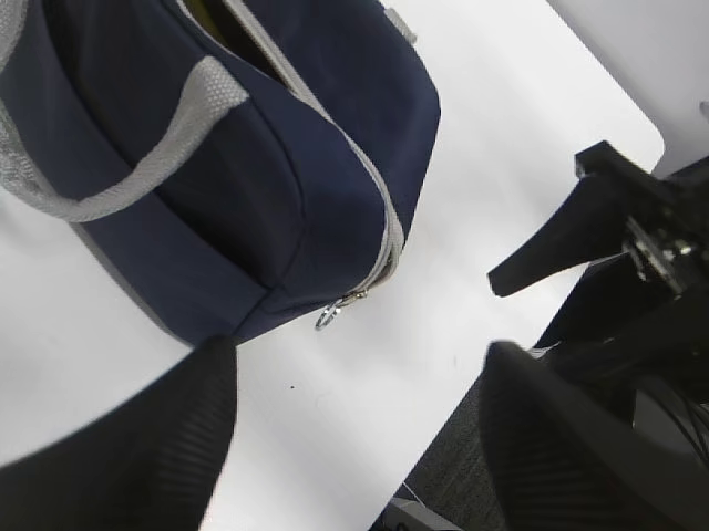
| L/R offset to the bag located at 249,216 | 45 mm left. |
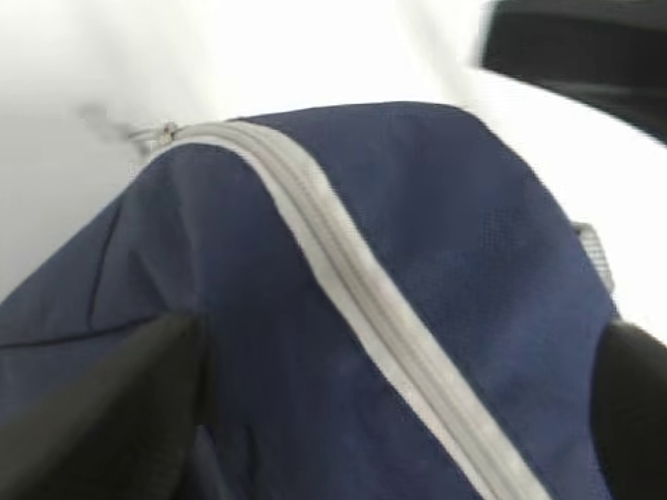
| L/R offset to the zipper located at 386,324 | 3 mm left. |
